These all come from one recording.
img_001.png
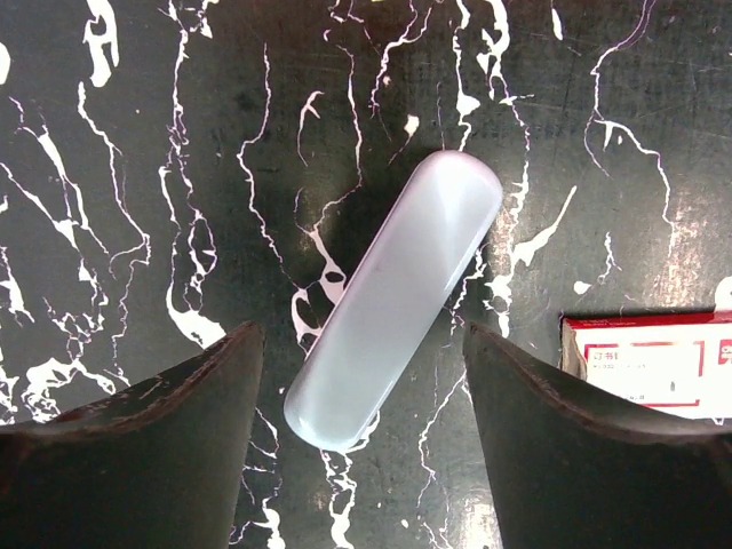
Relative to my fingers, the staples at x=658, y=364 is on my right.
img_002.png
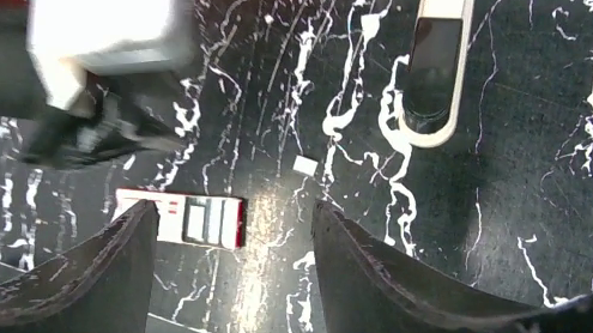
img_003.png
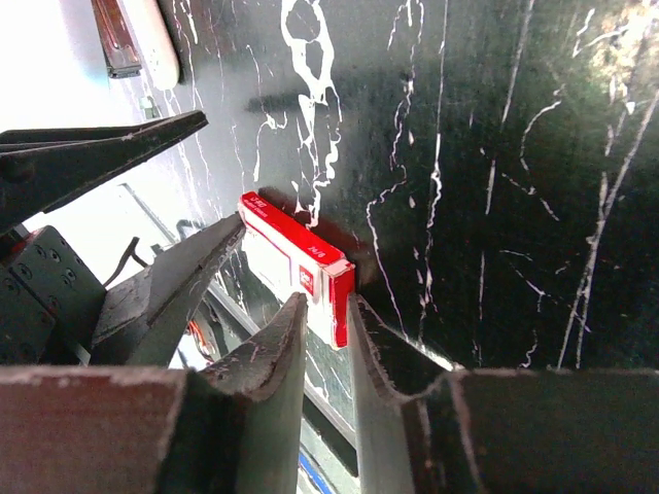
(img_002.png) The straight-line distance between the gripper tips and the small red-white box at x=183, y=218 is 23.6 centimetres.
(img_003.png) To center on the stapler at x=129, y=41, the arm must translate left.
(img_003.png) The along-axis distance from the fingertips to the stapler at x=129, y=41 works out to 12.7 centimetres.
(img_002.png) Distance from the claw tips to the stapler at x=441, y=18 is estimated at 20.0 centimetres.
